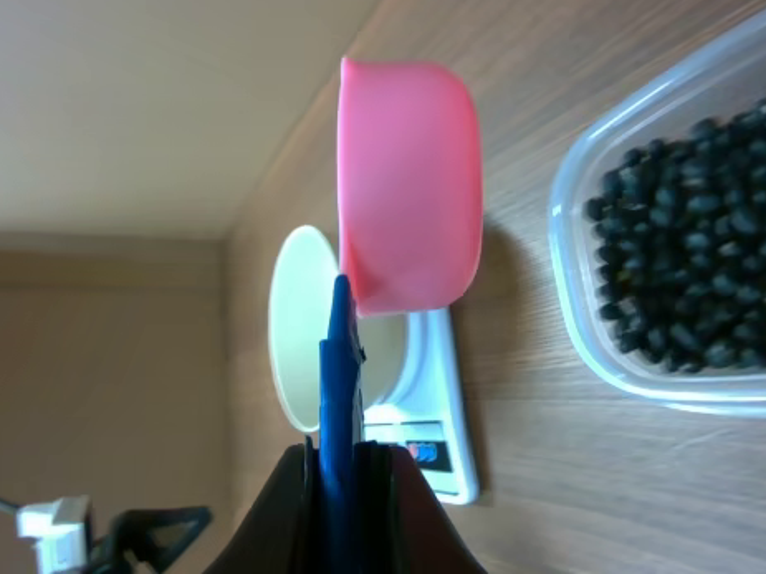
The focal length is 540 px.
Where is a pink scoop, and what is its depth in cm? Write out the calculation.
Position in the image: (411, 159)
Opposite edges: (410, 63), (410, 310)
Span in the image = 310 - 63 = 247 px
Real span ≈ 6.3 cm
Distance from the camera = focal length × real span / span in the image = 540 × 6.3 / 247 = 13.8 cm
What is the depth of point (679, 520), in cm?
25.9
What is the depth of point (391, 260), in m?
0.13
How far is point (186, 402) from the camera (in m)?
1.12
